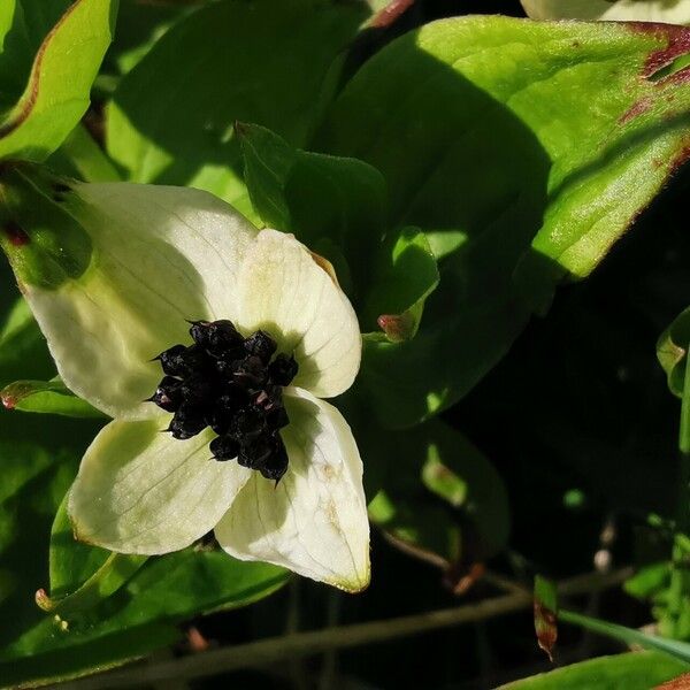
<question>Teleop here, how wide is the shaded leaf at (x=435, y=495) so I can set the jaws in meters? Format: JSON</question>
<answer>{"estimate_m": 0.007}</answer>
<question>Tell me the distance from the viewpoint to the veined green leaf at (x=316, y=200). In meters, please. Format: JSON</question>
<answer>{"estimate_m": 0.087}</answer>
